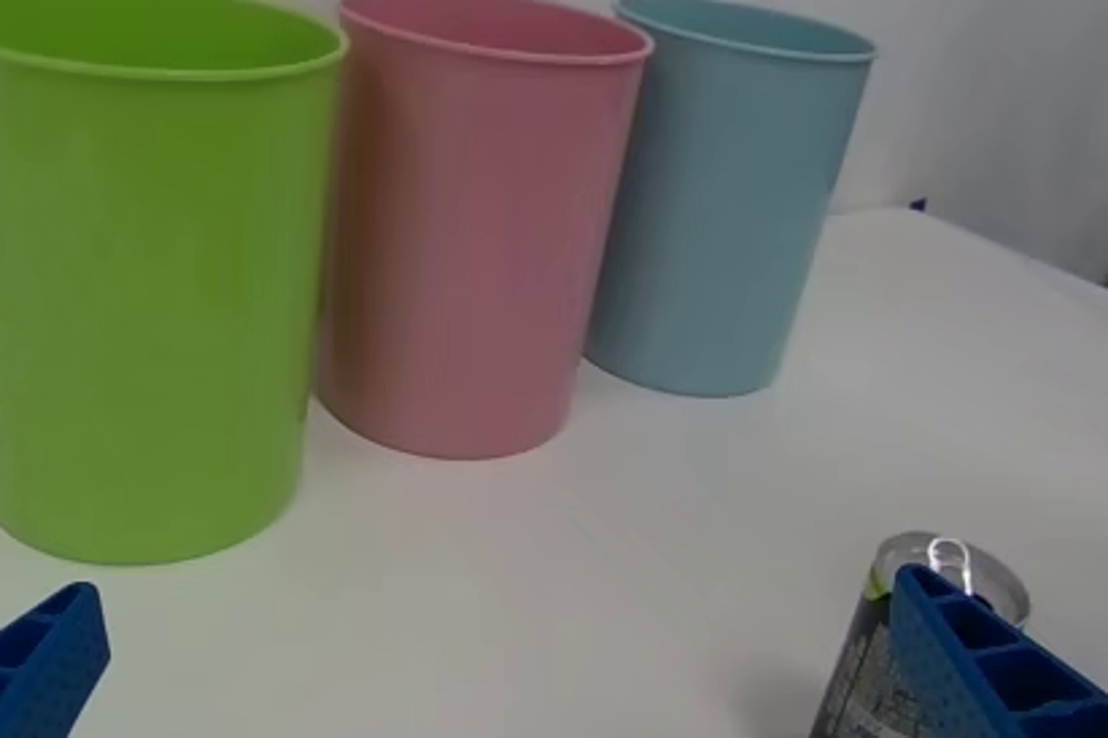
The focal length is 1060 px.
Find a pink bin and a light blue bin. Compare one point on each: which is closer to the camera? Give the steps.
Pink bin: pixel (473, 216), depth ≈ 48.9 cm
Light blue bin: pixel (723, 197), depth ≈ 58.8 cm
Comparison: 48.9 < 58.8
Answer: pink bin
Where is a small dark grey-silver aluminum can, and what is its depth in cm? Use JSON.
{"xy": [885, 731], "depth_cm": 35.2}
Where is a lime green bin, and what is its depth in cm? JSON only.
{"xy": [130, 262], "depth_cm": 39.0}
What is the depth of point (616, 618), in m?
0.454
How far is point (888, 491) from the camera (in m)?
0.570
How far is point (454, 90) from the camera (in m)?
0.464
